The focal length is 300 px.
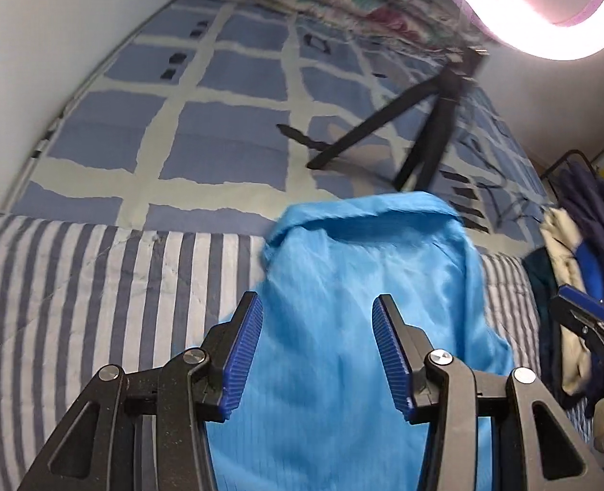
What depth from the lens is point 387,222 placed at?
0.240m

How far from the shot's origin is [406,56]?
64.9cm

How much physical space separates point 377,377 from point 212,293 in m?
0.132

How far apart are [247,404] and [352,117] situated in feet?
1.204

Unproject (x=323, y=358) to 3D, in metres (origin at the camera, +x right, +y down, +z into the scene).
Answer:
(0.014, 0.075, 0.187)

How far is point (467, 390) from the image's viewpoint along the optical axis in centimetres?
6.1

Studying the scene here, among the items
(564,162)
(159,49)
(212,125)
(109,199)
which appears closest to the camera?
(109,199)

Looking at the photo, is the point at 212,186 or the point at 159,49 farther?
the point at 159,49

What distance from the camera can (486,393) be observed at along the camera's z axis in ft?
0.208

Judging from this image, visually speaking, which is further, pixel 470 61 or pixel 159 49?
pixel 159 49

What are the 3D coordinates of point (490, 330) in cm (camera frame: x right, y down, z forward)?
(19.3, 9.2, 25.1)

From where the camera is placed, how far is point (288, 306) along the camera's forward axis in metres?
0.196

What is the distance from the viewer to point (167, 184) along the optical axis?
0.800 feet

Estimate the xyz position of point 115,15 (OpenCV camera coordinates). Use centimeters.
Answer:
(-29.8, -34.7, 28.0)

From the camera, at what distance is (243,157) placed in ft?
0.934

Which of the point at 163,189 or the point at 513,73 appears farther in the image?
the point at 513,73

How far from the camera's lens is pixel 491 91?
1202 mm

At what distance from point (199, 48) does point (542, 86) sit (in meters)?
1.821

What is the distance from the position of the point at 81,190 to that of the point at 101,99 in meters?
0.147

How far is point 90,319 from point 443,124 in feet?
1.002

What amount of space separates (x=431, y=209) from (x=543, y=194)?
0.614 m

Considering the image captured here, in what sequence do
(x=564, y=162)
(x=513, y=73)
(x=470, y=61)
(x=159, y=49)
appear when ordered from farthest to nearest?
(x=564, y=162) > (x=513, y=73) > (x=159, y=49) > (x=470, y=61)

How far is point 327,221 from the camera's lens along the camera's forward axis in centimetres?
22.6
